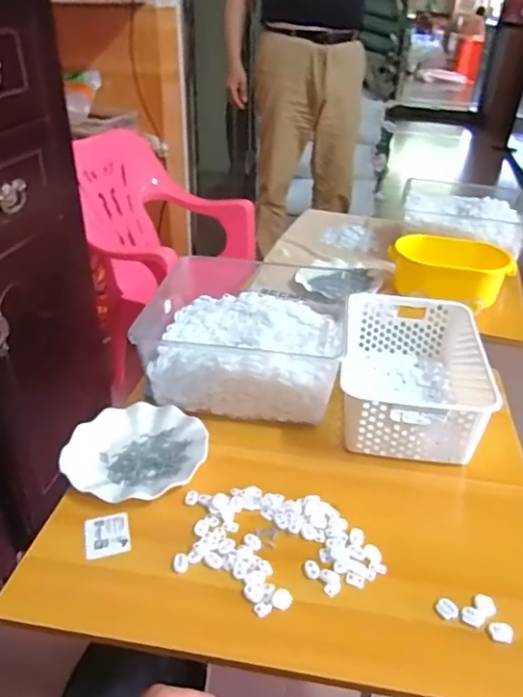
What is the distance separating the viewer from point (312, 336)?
2.873ft

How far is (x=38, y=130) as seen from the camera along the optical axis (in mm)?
961

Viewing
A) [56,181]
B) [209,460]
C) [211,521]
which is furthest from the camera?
[56,181]

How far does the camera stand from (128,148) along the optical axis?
1.73 meters

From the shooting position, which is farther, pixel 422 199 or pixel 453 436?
pixel 422 199

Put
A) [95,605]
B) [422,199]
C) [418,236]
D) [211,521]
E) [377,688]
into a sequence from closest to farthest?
[377,688]
[95,605]
[211,521]
[418,236]
[422,199]

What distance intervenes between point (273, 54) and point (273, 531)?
1685 mm

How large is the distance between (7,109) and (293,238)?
2.516 feet

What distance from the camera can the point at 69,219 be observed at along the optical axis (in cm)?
108.5

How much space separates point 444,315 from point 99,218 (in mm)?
1083

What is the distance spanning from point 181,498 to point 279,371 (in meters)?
0.21

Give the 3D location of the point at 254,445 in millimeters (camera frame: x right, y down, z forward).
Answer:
(-10, 138, 788)

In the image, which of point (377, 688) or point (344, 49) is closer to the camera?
point (377, 688)

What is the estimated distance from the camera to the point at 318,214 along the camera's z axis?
156.8 cm

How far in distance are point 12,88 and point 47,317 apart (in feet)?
1.24

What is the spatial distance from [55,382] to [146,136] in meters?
1.04

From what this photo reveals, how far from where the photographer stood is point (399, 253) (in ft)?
3.80

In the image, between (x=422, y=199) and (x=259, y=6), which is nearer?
(x=422, y=199)

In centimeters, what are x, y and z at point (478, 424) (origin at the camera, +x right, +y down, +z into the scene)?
(28.0, 9.8, 70.9)

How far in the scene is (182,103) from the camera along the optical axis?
6.543 feet

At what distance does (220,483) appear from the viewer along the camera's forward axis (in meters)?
0.71

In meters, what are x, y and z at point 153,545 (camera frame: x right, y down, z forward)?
(-0.125, 0.229, 0.644)

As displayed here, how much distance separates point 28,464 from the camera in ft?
3.52
